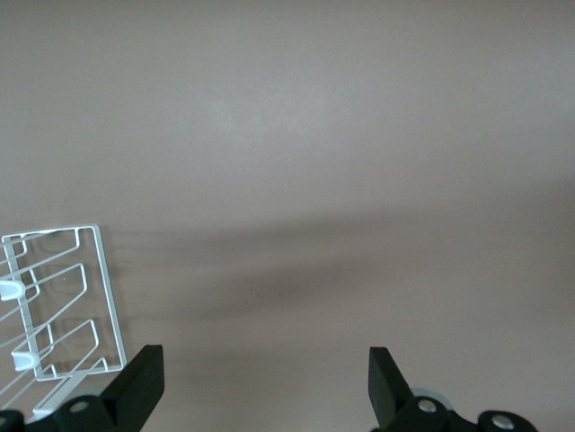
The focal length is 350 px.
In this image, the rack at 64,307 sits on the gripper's left.
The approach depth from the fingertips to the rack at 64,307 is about 31 cm.
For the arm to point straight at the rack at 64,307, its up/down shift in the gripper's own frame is 9 cm down.
